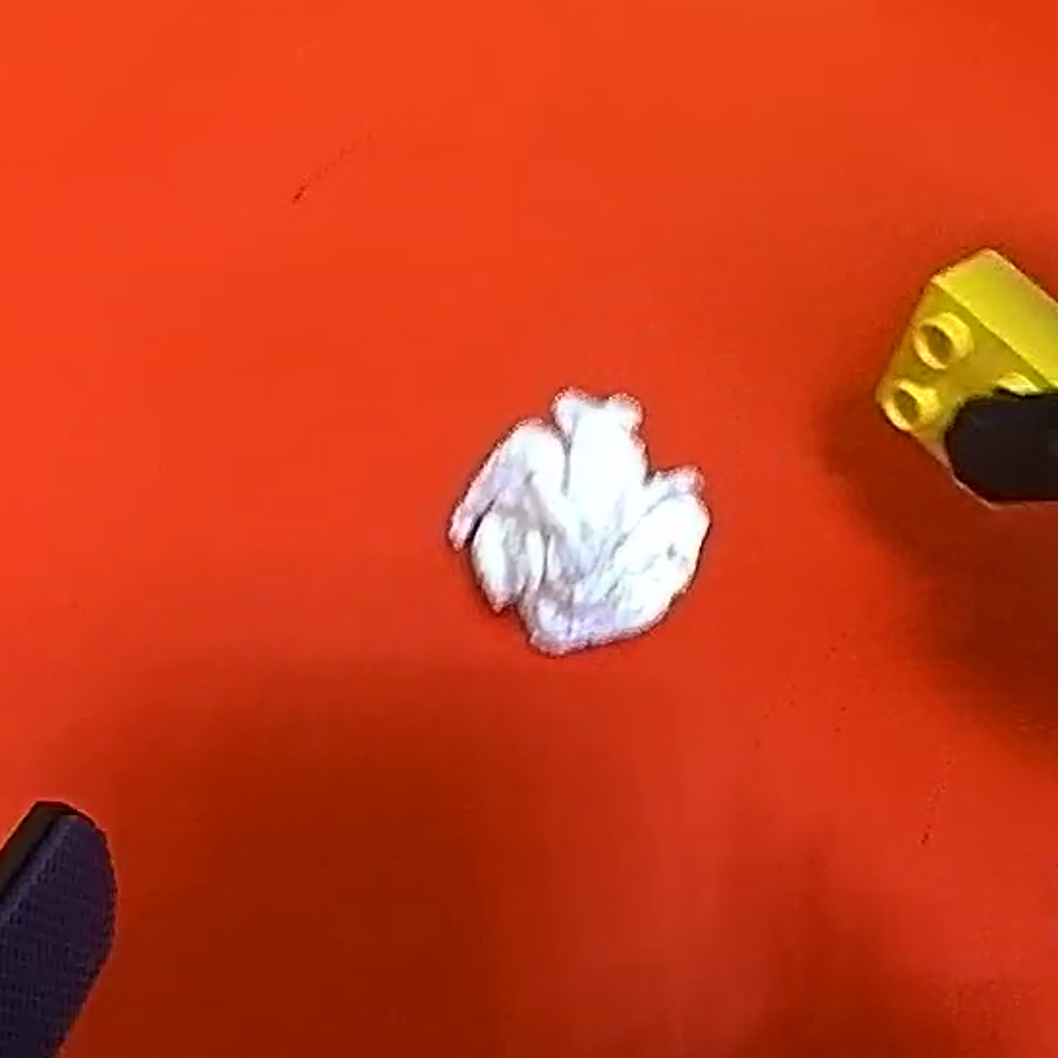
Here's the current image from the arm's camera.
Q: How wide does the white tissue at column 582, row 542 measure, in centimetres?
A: 3.6 cm
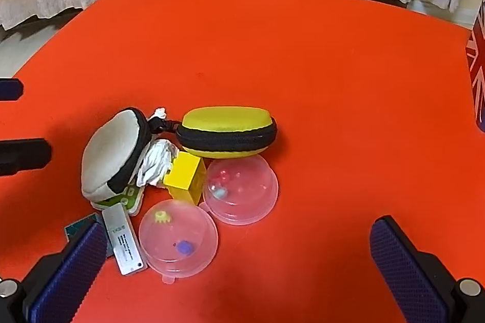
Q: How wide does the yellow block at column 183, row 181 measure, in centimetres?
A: 2.9 cm
